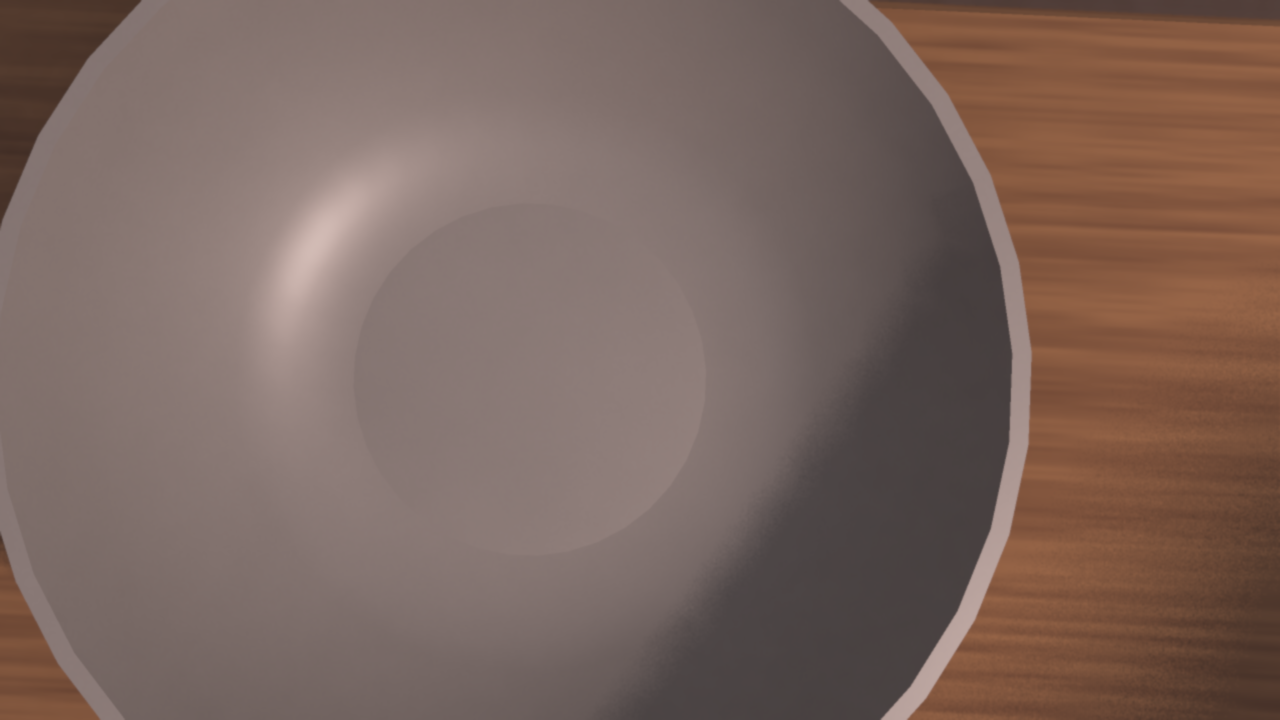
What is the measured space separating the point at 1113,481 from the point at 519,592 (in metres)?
0.118

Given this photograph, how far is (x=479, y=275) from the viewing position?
0.816 feet

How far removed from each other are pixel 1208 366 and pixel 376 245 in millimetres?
164

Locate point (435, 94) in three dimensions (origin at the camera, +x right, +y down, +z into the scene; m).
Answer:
(-0.038, -0.049, 0.239)

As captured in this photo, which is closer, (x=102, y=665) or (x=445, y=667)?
(x=102, y=665)

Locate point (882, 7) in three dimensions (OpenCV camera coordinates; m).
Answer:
(0.048, -0.070, 0.254)

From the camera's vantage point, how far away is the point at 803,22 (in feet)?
0.697

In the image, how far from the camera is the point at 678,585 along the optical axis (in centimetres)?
24.3

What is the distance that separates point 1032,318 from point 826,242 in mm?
49

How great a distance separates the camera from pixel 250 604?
230mm

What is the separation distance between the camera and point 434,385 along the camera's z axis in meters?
0.248

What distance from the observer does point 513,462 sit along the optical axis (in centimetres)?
24.8

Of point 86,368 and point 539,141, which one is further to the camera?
point 539,141

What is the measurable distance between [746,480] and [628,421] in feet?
0.083

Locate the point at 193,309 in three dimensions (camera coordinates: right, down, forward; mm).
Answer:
(-81, -9, 233)

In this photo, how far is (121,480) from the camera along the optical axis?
22.1cm

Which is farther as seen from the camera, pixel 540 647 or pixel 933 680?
pixel 540 647

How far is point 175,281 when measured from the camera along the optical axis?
23.0cm

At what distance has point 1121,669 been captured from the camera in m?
0.252

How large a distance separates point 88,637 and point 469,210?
0.332 ft

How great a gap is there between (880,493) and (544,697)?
7.1 cm
